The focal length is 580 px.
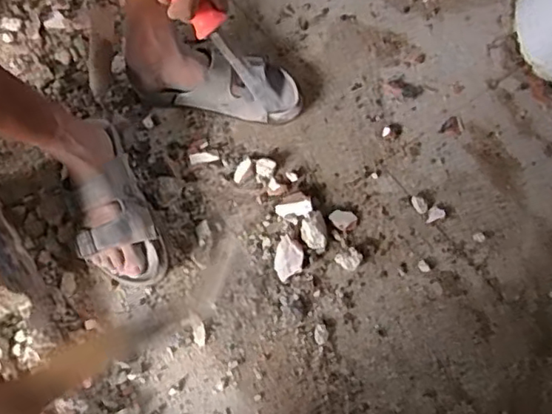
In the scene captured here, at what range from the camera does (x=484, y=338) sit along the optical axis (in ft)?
2.432

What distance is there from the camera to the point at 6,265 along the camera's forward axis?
72.3 centimetres

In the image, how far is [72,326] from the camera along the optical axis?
76.7cm

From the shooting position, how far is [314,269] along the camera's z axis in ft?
2.593

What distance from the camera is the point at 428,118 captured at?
2.870 feet

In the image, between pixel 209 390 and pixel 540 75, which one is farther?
pixel 540 75

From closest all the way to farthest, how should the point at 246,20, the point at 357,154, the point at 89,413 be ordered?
the point at 89,413
the point at 357,154
the point at 246,20

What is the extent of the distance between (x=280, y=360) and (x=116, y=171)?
0.333 m

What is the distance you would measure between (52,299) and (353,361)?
410 millimetres

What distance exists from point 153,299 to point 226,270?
4.21 inches

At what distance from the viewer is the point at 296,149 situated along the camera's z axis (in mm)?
871

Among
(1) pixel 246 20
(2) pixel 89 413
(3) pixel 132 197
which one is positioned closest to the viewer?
(2) pixel 89 413

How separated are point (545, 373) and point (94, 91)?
732 millimetres

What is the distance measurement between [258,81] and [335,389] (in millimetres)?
394

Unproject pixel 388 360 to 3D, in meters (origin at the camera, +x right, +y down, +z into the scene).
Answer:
(0.143, 0.196, 0.738)

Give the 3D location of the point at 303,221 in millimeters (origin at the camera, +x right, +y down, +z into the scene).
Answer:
(39, 20, 809)

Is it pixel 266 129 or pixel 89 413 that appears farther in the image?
pixel 266 129

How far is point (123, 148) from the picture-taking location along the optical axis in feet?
2.838

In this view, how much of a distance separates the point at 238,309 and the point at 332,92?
14.65 inches

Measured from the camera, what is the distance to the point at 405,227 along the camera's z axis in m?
0.810

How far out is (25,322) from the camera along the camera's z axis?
0.734 meters

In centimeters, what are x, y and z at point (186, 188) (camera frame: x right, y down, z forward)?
(-13.3, -2.7, 85.2)

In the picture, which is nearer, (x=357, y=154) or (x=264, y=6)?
(x=357, y=154)
